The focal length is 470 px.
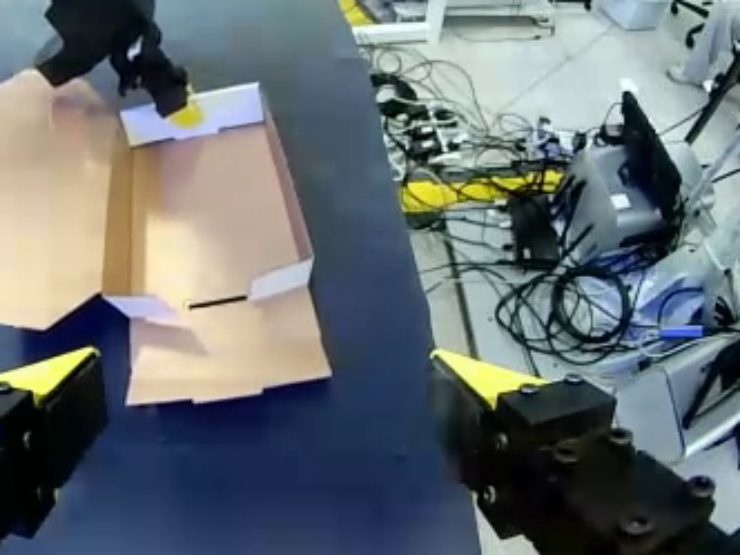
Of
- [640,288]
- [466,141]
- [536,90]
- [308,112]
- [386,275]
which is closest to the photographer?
[386,275]

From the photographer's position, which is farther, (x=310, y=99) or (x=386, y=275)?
(x=310, y=99)

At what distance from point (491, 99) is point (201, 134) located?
4.665 ft

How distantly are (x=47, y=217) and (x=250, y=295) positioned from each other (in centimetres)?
16.4

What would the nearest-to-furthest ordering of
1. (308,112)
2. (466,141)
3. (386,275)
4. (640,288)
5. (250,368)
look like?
(250,368), (386,275), (308,112), (640,288), (466,141)

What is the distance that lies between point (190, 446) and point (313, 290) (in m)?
0.147

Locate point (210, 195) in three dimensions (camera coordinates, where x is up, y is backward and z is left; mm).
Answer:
(69, -380, 135)

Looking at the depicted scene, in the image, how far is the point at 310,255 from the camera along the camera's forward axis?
1.121ft

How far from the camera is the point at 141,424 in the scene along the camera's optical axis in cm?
29.5

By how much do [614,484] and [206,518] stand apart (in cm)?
28.3

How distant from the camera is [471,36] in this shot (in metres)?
1.755

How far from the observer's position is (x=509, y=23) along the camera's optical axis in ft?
6.029

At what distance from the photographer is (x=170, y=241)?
0.356m

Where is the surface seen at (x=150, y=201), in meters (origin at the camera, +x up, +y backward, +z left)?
(0.062, -0.371, 0.188)

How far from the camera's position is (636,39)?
195.7 cm

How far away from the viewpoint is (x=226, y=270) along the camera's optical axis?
1.155 ft

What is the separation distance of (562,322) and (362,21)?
1.368 meters

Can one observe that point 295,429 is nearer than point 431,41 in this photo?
Yes

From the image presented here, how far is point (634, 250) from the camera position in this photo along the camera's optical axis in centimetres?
111.4

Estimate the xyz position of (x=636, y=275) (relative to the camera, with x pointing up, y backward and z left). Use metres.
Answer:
(-0.028, -1.123, -0.719)

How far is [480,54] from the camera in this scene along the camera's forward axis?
67.16 inches

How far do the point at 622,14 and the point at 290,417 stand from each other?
100.11 inches

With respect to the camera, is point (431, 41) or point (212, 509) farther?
point (431, 41)
